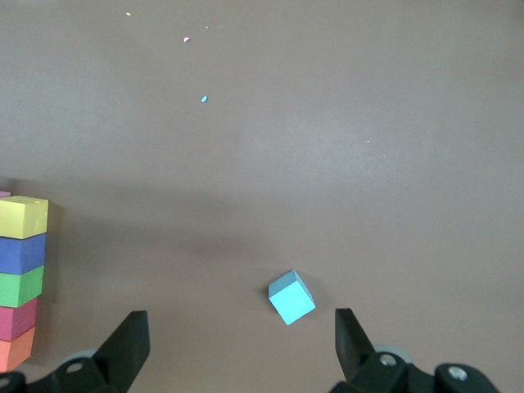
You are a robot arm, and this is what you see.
**What depth does the camera see the light blue block at pixel column 290, row 295 at?
[1] 26.8 cm [2] 53.5 cm**
[2]

**Looking at the picture, what's the actual width of the light blue block at pixel column 290, row 295?
[1] 2.1 cm [2] 10.5 cm [3] 6.1 cm [4] 3.6 cm**
[3]

**how far apart the yellow block at pixel column 22, row 213 and the light blue block at pixel column 290, row 295
[1] 32.4 cm [2] 47.8 cm**
[2]

